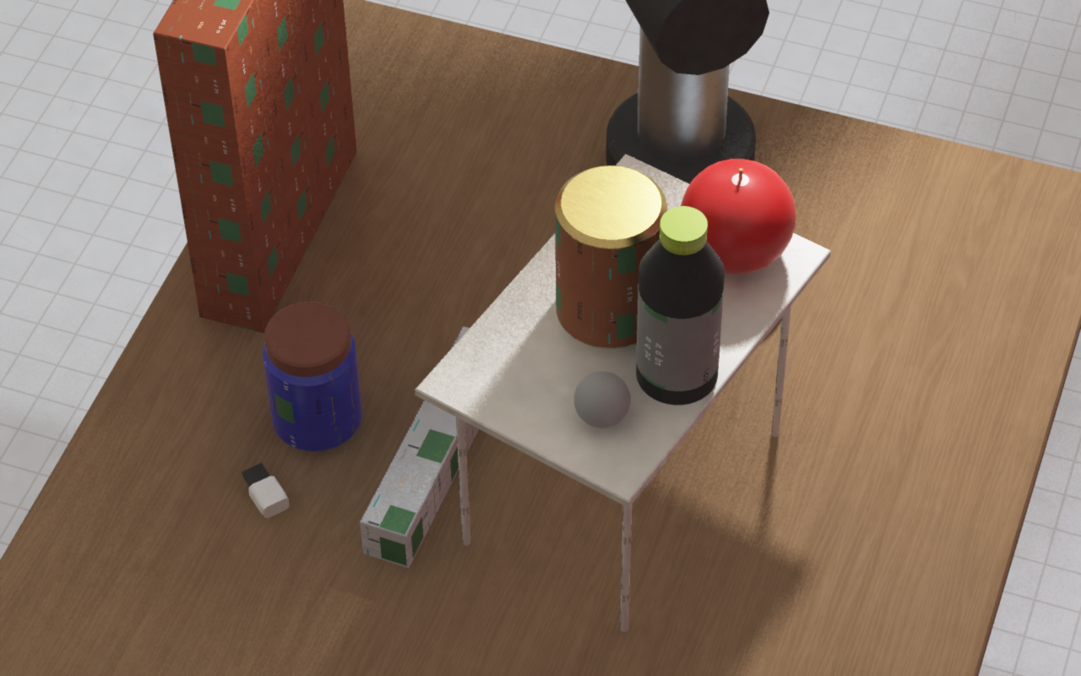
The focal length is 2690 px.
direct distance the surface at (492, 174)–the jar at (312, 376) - 0.33 meters
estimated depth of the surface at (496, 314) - 1.85 meters
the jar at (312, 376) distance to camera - 1.95 meters
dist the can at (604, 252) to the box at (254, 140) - 0.34 meters
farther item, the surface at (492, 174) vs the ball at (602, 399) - the surface at (492, 174)
